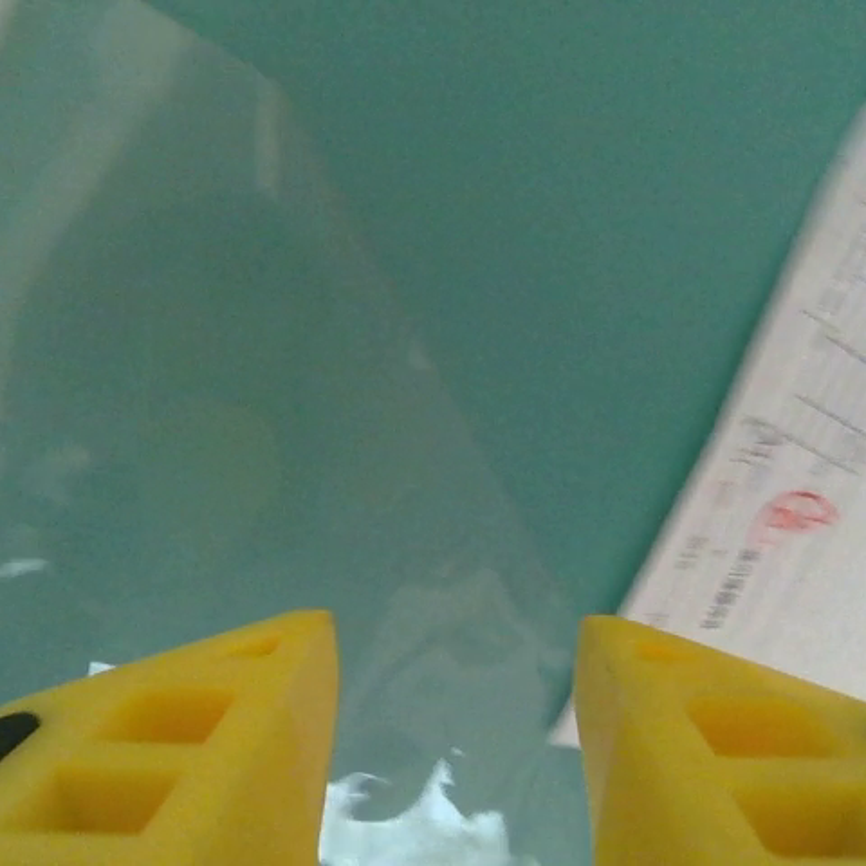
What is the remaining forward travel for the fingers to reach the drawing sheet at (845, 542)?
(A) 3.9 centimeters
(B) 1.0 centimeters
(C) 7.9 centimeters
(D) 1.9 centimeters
C
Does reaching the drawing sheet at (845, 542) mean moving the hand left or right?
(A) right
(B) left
A
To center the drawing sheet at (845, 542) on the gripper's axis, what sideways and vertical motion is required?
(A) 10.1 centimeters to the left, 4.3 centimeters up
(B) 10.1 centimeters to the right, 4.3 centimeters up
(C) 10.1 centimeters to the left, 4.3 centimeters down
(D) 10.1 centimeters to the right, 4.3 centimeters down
D
